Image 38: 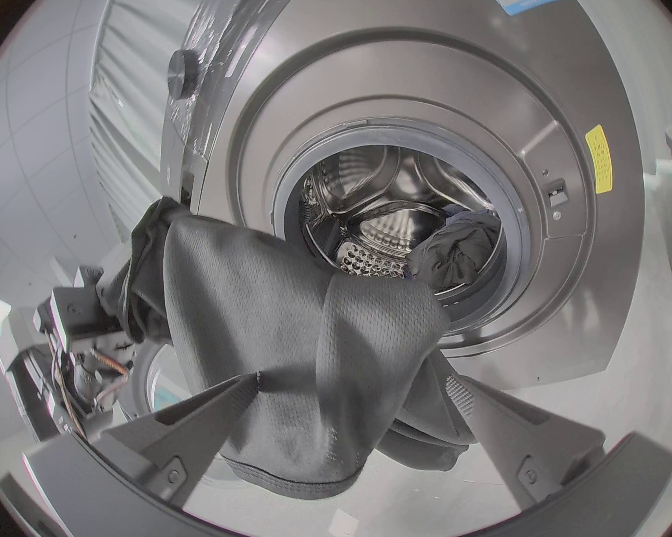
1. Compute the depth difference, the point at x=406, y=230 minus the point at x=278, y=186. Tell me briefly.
by 341 mm
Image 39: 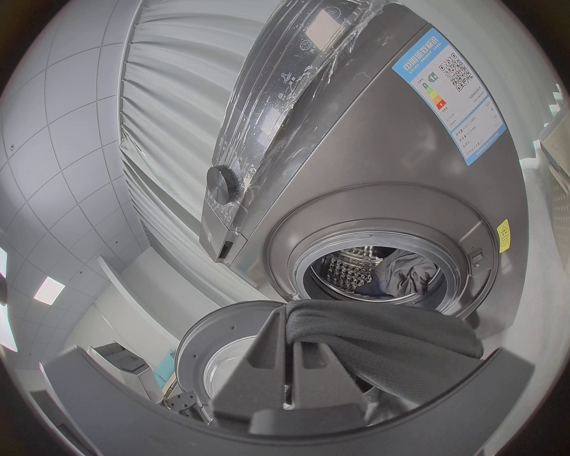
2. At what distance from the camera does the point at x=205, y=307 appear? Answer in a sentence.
I'd say 3292 mm.
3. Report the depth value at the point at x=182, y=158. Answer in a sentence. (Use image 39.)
It's 992 mm away.
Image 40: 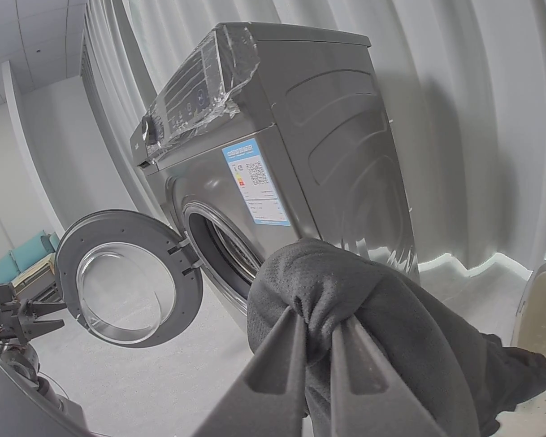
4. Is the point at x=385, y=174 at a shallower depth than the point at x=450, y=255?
Yes.
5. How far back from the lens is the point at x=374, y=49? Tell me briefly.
Approximately 503 mm.
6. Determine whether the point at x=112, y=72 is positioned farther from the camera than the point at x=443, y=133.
Yes.
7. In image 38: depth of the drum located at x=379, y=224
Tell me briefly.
579 mm or so.
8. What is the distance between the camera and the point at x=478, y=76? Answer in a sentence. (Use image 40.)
It's 394 mm away.
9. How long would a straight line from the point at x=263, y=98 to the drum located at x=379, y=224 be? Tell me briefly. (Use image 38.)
Just about 467 mm.
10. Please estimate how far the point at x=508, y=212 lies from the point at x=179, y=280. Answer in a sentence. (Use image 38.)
I get 244 mm.
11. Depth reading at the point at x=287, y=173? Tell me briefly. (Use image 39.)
About 172 mm.
